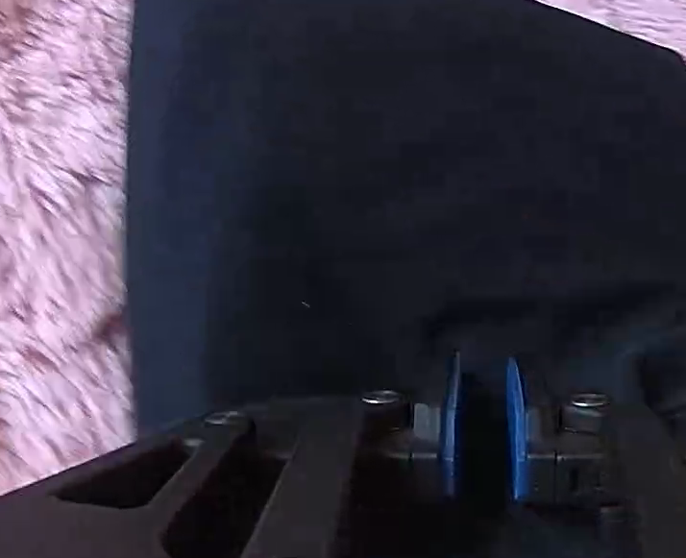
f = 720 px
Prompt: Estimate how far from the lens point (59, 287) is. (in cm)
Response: About 16.6 centimeters.

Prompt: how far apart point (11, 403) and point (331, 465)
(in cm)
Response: The distance is about 9.4 centimeters.

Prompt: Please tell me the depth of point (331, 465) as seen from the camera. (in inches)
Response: Somewhere near 3.5 inches.

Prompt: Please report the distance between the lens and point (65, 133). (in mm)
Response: About 183 millimeters.

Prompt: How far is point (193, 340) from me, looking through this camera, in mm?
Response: About 161 millimeters.

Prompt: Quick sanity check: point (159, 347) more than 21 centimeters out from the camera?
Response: no

